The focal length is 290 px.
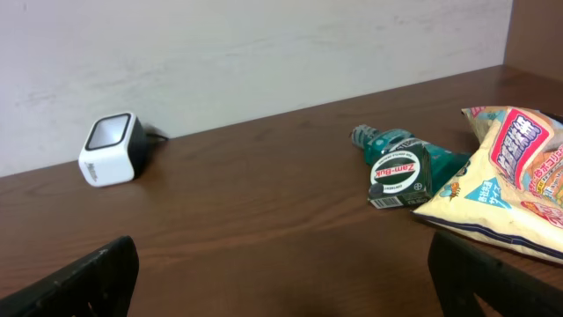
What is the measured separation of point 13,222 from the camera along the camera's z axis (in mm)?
453

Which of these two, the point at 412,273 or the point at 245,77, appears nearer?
the point at 412,273

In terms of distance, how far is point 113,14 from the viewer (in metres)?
0.49

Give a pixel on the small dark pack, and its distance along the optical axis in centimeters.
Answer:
(398,176), 31.1 centimeters

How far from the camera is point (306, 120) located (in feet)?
1.87

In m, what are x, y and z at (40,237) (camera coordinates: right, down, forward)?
(-0.342, 0.115, 0.406)

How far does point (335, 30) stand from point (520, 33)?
376 mm

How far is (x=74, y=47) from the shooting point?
1.675ft

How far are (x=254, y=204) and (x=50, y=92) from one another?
0.47 metres

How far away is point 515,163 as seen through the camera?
27.4 centimetres

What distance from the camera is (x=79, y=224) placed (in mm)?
415

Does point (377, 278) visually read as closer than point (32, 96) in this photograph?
Yes

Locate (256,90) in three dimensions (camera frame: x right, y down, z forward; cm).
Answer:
(-4.6, -13.8, 58.7)

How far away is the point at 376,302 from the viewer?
0.24 meters

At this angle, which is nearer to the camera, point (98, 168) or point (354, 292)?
point (354, 292)

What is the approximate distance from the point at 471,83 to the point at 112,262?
2.252ft

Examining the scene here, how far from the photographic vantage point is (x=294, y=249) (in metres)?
0.30

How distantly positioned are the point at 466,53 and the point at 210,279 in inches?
26.24
